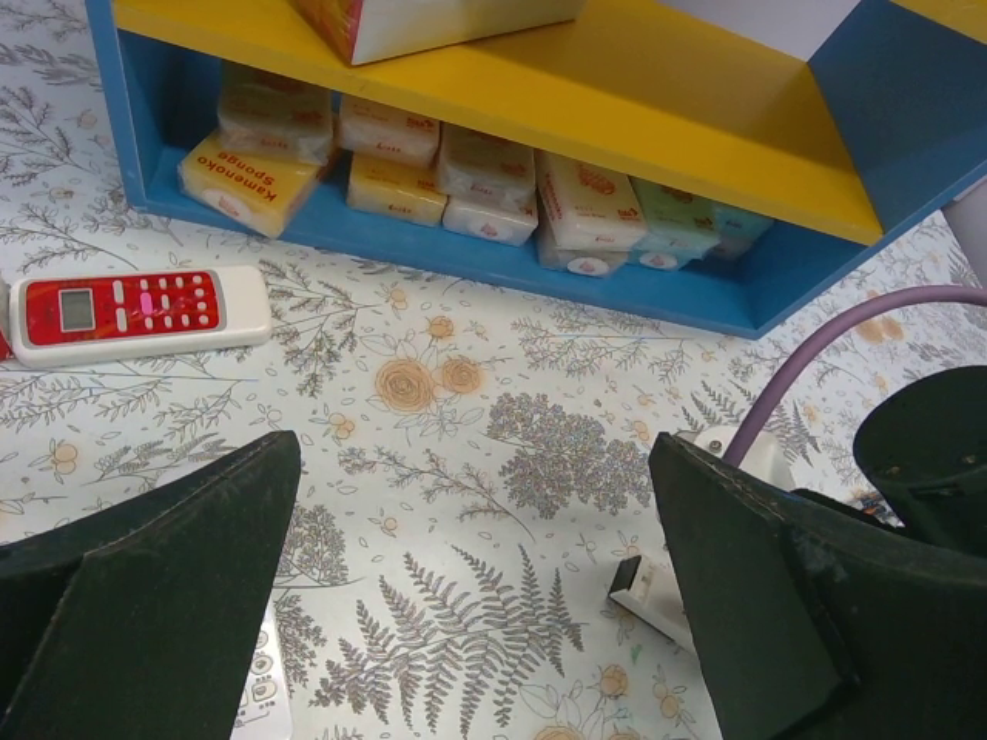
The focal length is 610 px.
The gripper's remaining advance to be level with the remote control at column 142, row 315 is 16 cm.
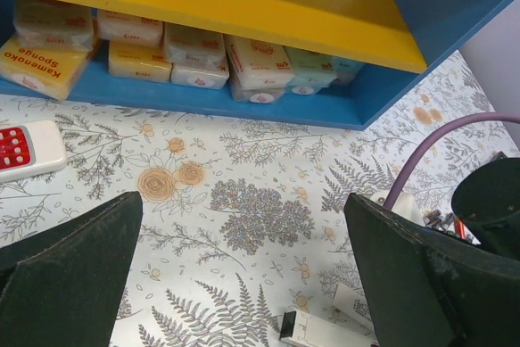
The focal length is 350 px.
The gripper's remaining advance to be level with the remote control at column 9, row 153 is 12 cm.
